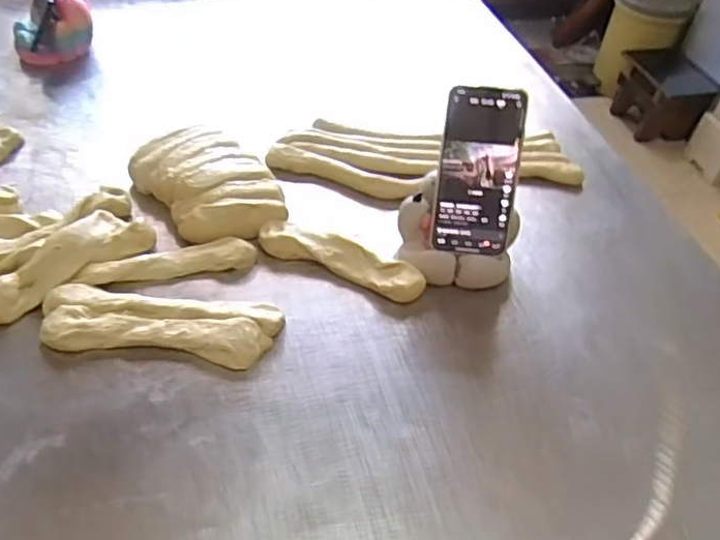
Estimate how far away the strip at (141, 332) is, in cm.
51.3
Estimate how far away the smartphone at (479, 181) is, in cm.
56.6
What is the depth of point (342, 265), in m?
0.577
